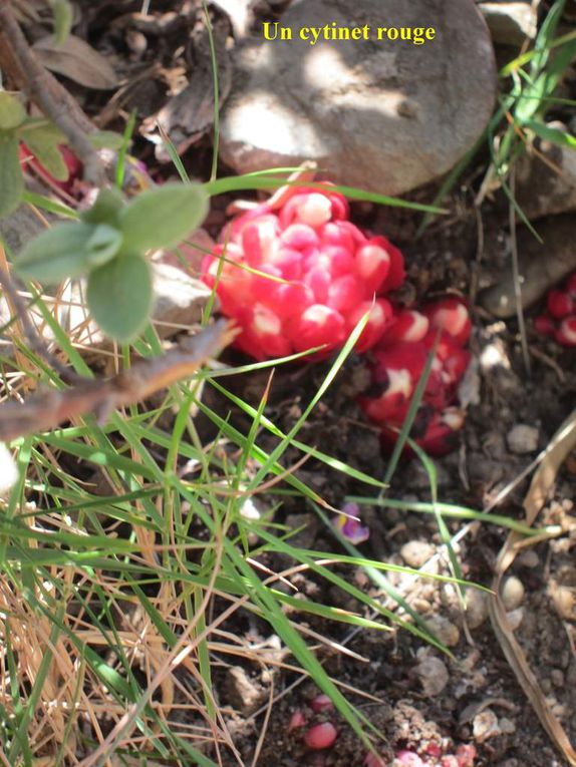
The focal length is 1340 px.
Relative to the camera, the pair of green leaves at pixel (115, 252) sits at a depth of 12 inches.
Relative to the camera, the green leaf at pixel (163, 216) sits at a depth of 11 inches.
The front-to-back separation from the spot at pixel (141, 275) back to the spot at pixel (23, 137) is 2 inches.
Between the spot at pixel (124, 262) and the spot at pixel (39, 137), the one that lies farther from the camera is the spot at pixel (39, 137).
